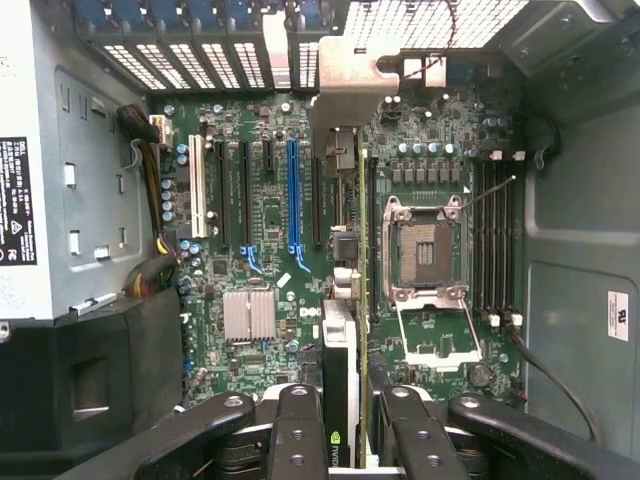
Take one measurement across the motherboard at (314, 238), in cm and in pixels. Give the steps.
Actual size ≈ 30.7 cm
Edges: (176, 242), (520, 233)
Size in the image = √((520 − 176)² + (242 − 233)²) = 344 px
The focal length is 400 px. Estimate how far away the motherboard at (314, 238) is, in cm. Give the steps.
Depth = focal length × actual size ÷ size in the image = 400 × 30.7 ÷ 344 = 35.7 cm
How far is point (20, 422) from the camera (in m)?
0.203
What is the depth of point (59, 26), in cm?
21.4
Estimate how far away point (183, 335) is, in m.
0.345
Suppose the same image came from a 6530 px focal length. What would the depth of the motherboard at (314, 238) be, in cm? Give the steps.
Depth = focal length × actual size ÷ size in the image = 6530 × 30.7 ÷ 344 = 582.8 cm
